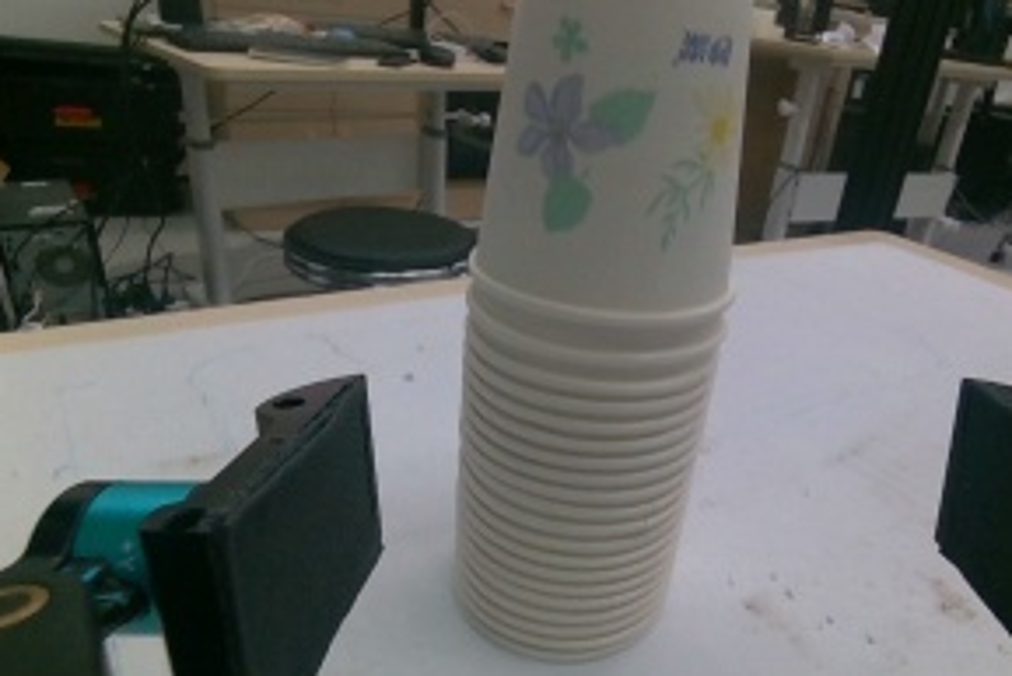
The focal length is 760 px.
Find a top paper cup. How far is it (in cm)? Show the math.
Location: (611, 204)
Opposite edges: (499, 136), (736, 158)
Size in pixels = sqrt((736 - 499)^2 + (158 - 136)^2) = 238 px
Real size: about 5.6 cm
Depth = focal length * real size / size in pixels = 760 * 5.6 / 238 = 17.9 cm
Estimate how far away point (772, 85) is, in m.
2.591
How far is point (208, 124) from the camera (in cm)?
157.1
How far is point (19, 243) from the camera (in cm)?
133.9
